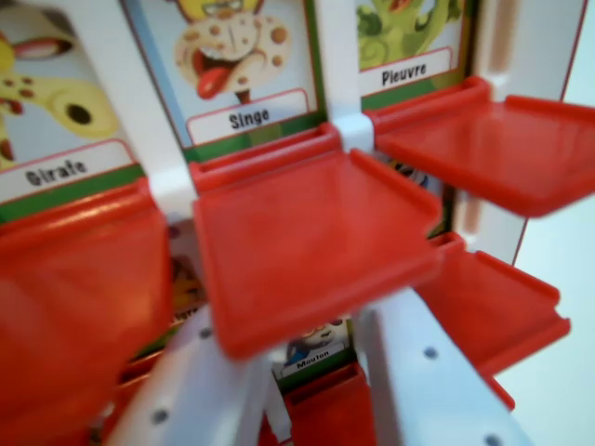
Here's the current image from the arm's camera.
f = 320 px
Euclidean the mouton card at [314, 358]–point [507, 85]:
3.4 in
point [507, 85] distance to camera:
2.4 in
the mouton card at [314, 358] distance from viewpoint:
3.9 in
nearest to cam (point [358, 370]|point [71, 57]):
point [71, 57]
distance from camera to point [527, 311]:
2.5 in
